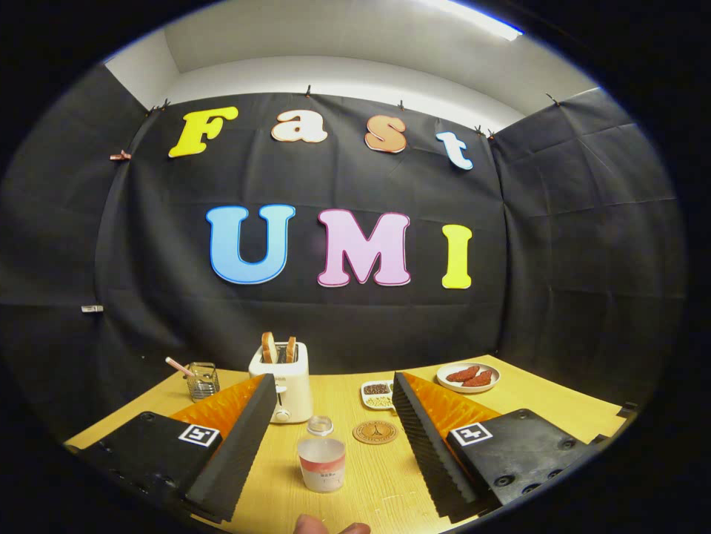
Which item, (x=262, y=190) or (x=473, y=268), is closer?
(x=262, y=190)

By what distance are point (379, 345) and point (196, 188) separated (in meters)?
0.945

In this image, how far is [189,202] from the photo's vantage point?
27.64 inches

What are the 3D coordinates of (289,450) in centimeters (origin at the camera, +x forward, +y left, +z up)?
(29.3, 10.9, -36.7)

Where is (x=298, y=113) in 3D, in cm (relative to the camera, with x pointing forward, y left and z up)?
(87.0, 24.3, 80.1)

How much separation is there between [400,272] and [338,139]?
67.9cm

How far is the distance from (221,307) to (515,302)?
4.170 ft

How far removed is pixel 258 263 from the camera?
0.748 m

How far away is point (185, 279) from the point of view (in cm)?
67.0

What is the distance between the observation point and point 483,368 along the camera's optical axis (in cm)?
63.0

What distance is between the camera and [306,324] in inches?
30.03

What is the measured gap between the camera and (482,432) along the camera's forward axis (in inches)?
2.30

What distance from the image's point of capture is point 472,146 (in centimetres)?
113.9

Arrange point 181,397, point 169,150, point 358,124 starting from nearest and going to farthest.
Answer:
point 181,397 → point 169,150 → point 358,124

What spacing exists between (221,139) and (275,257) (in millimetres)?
641

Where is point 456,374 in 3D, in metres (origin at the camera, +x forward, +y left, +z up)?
(0.605, -0.304, -0.357)

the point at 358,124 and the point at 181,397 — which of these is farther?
the point at 358,124

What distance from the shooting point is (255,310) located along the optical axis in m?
0.728

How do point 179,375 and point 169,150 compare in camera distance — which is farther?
point 169,150

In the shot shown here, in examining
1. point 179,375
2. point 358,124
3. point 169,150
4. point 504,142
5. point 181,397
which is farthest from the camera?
point 504,142

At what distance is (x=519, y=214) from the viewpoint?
40.92 inches

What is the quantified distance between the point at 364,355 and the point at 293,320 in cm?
28.4

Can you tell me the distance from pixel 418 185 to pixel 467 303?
61.2 cm
